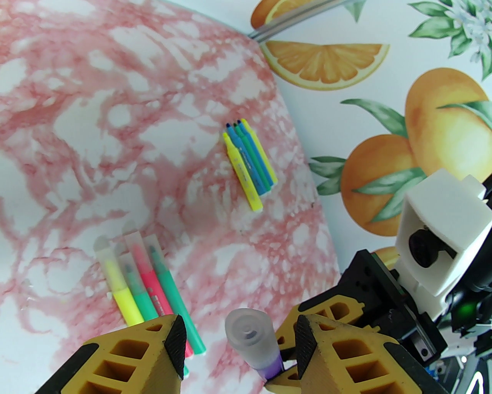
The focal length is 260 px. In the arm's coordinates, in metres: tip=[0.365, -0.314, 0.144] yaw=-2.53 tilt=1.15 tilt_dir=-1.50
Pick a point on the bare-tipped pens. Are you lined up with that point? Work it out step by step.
Bare-tipped pens: pixel (249, 161)
Where the gripper would land if lowered vertically: (225, 318)
Error right in the image ≈ 0.187 m
Error up in the image ≈ 0.208 m
Image right, in the arm's axes = (cos(yaw), sin(yaw)) = (cos(-2.53), sin(-2.53)) = (-0.819, -0.574)
Image up, in the arm's axes = (-sin(yaw), cos(yaw)) = (0.574, -0.819)
Move = error right × image right + error up × image up = 0.187 × (-0.819, -0.574) + 0.208 × (0.574, -0.819) = (-0.034, -0.278) m
New position = tip + move = (0.365, -0.314) + (-0.034, -0.278) = (0.331, -0.592) m
Distance to move = √((-0.034)² + (-0.278)²) = 0.280 m
Lined up (within 0.02 m)? 0.280 ≥ 0.02, so no
